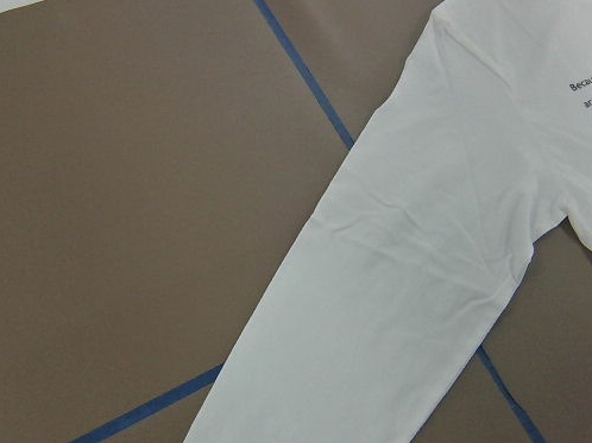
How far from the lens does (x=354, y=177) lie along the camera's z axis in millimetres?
514

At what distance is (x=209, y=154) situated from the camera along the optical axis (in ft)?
1.653

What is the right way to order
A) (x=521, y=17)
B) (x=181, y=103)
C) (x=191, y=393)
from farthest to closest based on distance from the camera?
1. (x=521, y=17)
2. (x=181, y=103)
3. (x=191, y=393)

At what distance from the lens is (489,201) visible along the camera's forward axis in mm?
523

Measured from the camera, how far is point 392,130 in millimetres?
542

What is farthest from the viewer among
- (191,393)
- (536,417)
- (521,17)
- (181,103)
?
(521,17)

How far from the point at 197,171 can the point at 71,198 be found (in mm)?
109

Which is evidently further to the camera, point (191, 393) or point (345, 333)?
point (345, 333)

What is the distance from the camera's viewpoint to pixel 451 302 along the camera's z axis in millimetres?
477

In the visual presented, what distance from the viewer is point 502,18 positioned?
62.5cm

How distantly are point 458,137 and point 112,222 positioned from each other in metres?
0.336

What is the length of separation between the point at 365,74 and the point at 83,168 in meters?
0.288

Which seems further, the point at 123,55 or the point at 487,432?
the point at 123,55

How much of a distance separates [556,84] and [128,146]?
446mm

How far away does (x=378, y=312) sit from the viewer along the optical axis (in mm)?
464

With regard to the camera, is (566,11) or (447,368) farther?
(566,11)

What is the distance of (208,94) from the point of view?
20.88 inches

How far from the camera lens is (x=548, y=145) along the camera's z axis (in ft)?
1.838

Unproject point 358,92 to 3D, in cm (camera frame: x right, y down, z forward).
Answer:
(6.2, -12.9, 55.6)

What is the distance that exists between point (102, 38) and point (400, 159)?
30.8 centimetres

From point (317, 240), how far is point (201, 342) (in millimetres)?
132

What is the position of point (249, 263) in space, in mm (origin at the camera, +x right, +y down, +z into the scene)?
(-40, 35, 467)

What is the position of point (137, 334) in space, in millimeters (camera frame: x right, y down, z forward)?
(-125, 89, 431)
